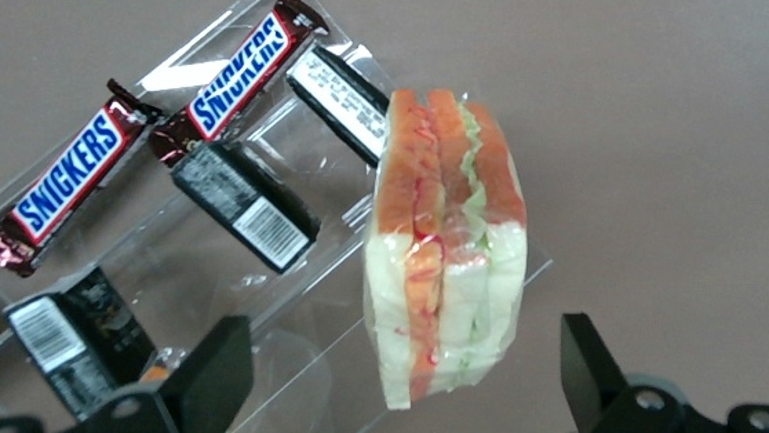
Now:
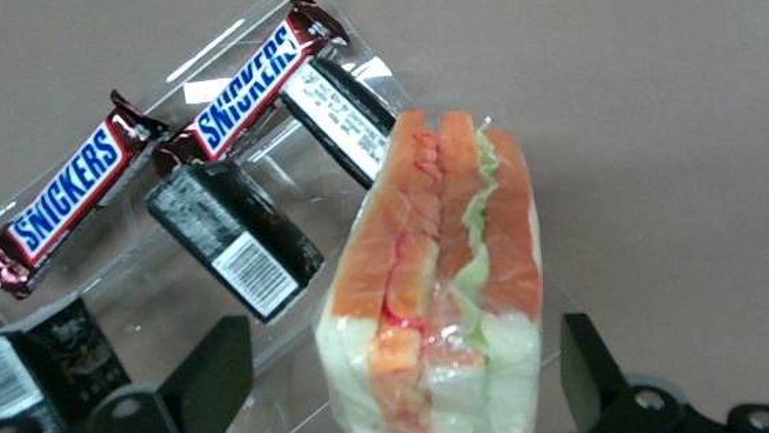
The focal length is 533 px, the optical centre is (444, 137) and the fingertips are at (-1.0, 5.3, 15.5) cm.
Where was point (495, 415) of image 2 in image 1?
[492, 308]
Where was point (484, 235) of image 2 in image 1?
[478, 177]
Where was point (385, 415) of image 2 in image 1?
[410, 314]
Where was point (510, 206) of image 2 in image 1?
[494, 157]
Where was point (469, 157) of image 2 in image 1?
[456, 125]
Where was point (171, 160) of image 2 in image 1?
[167, 143]
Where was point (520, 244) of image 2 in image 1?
[505, 183]
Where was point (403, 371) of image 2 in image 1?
[430, 272]
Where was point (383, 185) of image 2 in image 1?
[394, 146]
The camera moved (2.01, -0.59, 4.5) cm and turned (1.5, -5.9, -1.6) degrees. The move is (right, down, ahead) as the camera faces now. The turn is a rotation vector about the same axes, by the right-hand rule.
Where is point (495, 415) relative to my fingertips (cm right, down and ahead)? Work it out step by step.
Match in image 1: (492, 308)
Lens distortion: small
With the camera's turn undone = (492, 308) rotated by (-1.5, 5.9, 1.6) degrees = (544, 328)
Disparity in y = 328 - 415 = -87 px
Pixels from centre = 328 - 137 = 191 px
Depth = (focal length · move down - pixels from centre · move ahead) / disparity = (533 · (-0.59) - 191 · 4.5) / (-87) = (-314.47 - 859.5) / (-87) = -1173.97 / (-87) = 13.5 cm
Right of the camera = (x - centre x) · depth / focal length = (495 - 444) · 13.5 / 533 = 1.3 cm
Down from the camera = (y - centre y) · depth / focal length = (415 - 137) · 13.5 / 533 = 7.0 cm
From the fingertips = (right, down, depth) - fingertips = (1.3, 7.0, 13.5) - (-1.0, 5.3, 15.5) = (2.3, 1.7, -2.0) cm
Between the fingers? maybe
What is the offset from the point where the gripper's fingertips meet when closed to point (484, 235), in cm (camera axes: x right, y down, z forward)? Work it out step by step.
Match in image 1: (478, 177)
Lens distortion: small
With the camera's turn undone = (478, 177) rotated by (-1.5, 5.9, 1.6) degrees = (532, 193)
Disparity in x = 532 - 484 = 48 px
Pixels from centre = 532 - 444 = 88 px
Depth = (focal length · move right - pixels from centre · move ahead) / disparity = (533 · 2.01 - 88 · 4.5) / 48 = (1071.33 - 396) / 48 = 675.33 / 48 = 14.1 cm
Right of the camera = (x - centre x) · depth / focal length = (484 - 444) · 14.1 / 533 = 1.1 cm
Down from the camera = (y - centre y) · depth / focal length = (235 - 137) · 14.1 / 533 = 2.6 cm
From the fingertips = (right, down, depth) - fingertips = (1.1, 2.6, 14.1) - (-1.0, 5.3, 15.5) = (2.1, -2.7, -1.4) cm
Between the fingers? no
